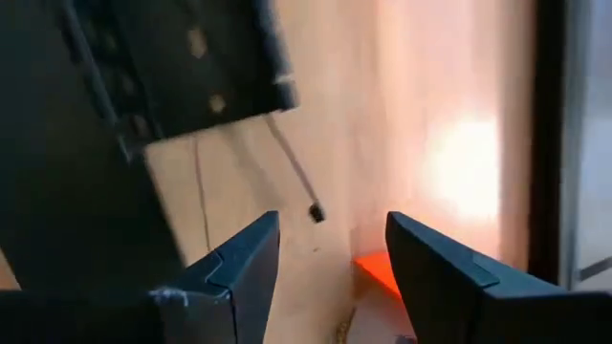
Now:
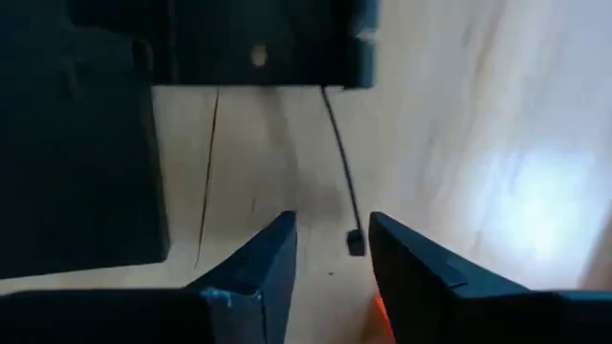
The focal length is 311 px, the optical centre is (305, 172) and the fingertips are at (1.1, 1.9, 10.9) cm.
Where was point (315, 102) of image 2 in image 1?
[264, 125]
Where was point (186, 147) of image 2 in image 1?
[178, 177]
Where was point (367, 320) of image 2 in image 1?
[355, 279]
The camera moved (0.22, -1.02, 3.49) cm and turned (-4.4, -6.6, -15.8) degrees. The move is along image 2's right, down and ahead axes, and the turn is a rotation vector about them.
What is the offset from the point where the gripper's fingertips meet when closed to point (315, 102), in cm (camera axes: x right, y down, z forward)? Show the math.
Same point in image 1: (264, 125)
Lens distortion: small
Corrected for the turn = (264, 125) rotated by (4.4, 6.6, 15.8) degrees = (317, 96)
Shift in y = 96 − 102 = -6 px, too small to triangulate
Depth by eye ≈ 10.0 cm
Right of the camera = (x − centre x) × depth ÷ focal length = (315 − 305) × 10.0 ÷ 311 = 0.3 cm
Down from the camera = (y − centre y) × depth ÷ focal length = (102 − 172) × 10.0 ÷ 311 = -2.3 cm
Offset = (right, down, depth) − fingertips = (0.3, -2.3, 10.0) − (1.1, 1.9, 10.9) = (-0.8, -4.2, -0.9) cm
Is that point where the fingertips would close? no
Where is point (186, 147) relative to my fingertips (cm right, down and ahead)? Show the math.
Same point in image 1: (178, 177)
Lens distortion: small
Corrected for the turn = (178, 177) rotated by (4.4, 6.6, 15.8) degrees = (224, 125)
Shift in x = 224 − 186 = 38 px
Pixels from centre = 224 − 305 = -81 px
Depth = (focal length × move right − pixels from centre × move ahead) ÷ shift = (311 × 0.22 − (-81) × 3.49) ÷ 38 = (68.42 − (-282.69)) ÷ 38 = 351.11 ÷ 38 = 9.2 cm
Right of the camera = (x − centre x) × depth ÷ focal length = (186 − 305) × 9.2 ÷ 311 = -3.5 cm
Down from the camera = (y − centre y) × depth ÷ focal length = (147 − 172) × 9.2 ÷ 311 = -0.7 cm
Offset = (right, down, depth) − fingertips = (-3.5, -0.7, 9.2) − (1.1, 1.9, 10.9) = (-4.6, -2.6, -1.7) cm
Is that point where the fingertips would close? no
